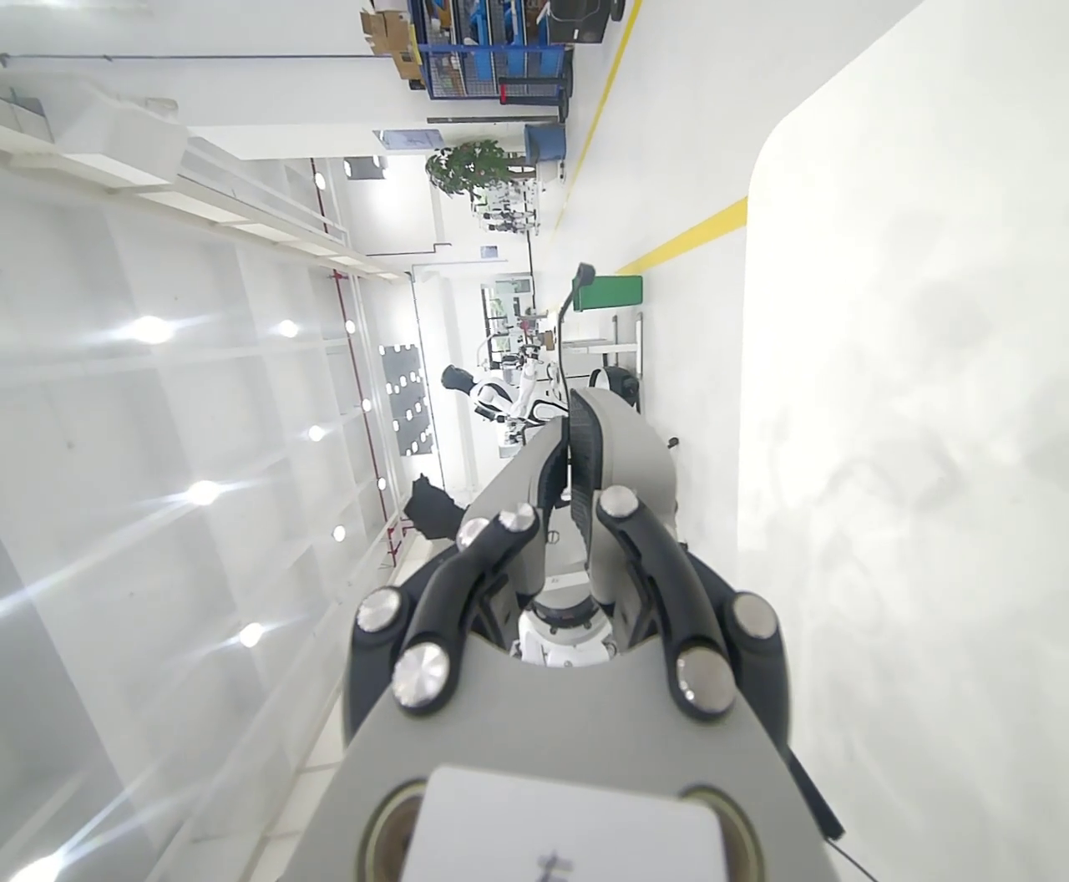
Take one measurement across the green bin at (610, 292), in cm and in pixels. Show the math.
Real span ≈ 45.2 cm
Opposite edges: (576, 295), (641, 288)
Span in pixels = sqrt((641 - 576)^2 + (295 - 288)^2) = 65 px
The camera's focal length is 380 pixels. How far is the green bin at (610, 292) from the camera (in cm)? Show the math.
Depth = focal length * real span / span in pixels = 380 * 45.2 / 65 = 264.2 cm
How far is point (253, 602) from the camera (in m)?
4.387
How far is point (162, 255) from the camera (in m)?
3.900
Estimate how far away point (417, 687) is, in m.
0.057
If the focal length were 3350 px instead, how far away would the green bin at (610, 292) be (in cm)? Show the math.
Depth = focal length * real span / span in pixels = 3350 * 45.2 / 65 = 2329.5 cm
